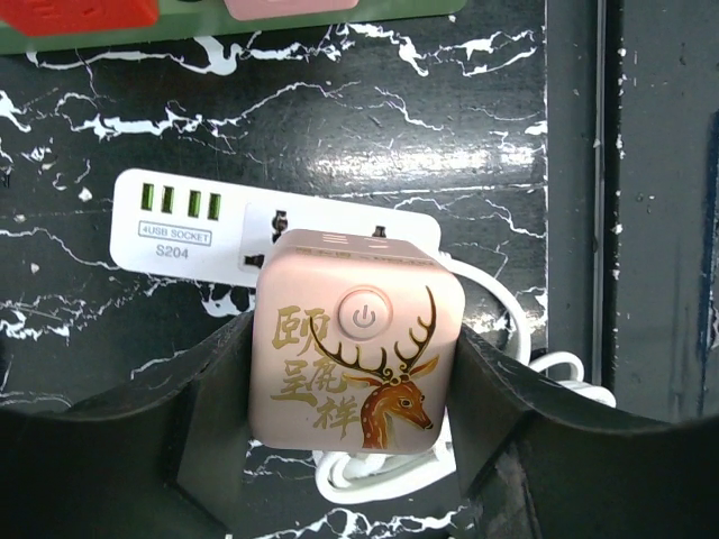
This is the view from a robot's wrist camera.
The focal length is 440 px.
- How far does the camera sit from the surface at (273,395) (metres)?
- 0.118 metres
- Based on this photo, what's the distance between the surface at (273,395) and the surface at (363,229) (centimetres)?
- 11.6 centimetres
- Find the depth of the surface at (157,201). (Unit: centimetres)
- 20.6 centimetres
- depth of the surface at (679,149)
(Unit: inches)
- 10.1 inches
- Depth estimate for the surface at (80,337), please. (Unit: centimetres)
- 24.1 centimetres
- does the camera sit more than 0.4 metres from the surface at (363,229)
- no
